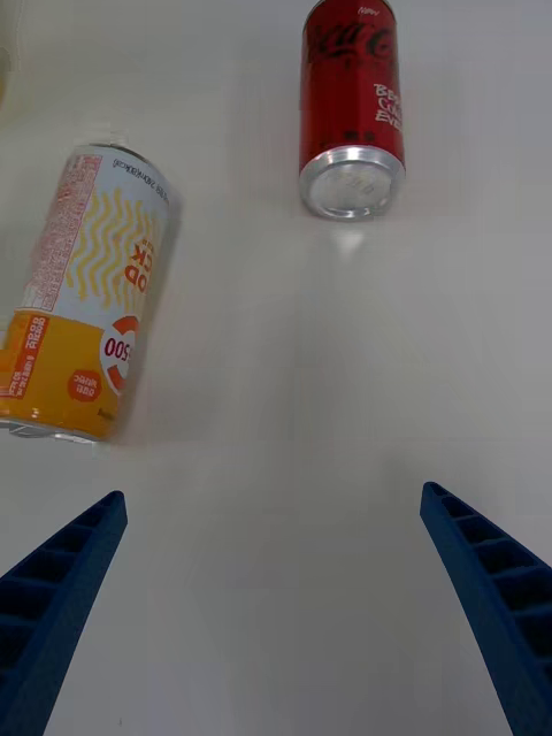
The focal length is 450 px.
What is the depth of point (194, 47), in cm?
28.9
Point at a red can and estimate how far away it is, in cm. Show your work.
Position in the image: (351, 109)
Edge pixels: (300, 110), (401, 110)
Size in pixels = 401 − 300 = 101 px
Real size ≈ 5.1 cm
Distance = focal length × real size ÷ size in pixels = 450 × 5.1 ÷ 101 = 22.7 cm
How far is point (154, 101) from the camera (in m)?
0.276
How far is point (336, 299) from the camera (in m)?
0.237
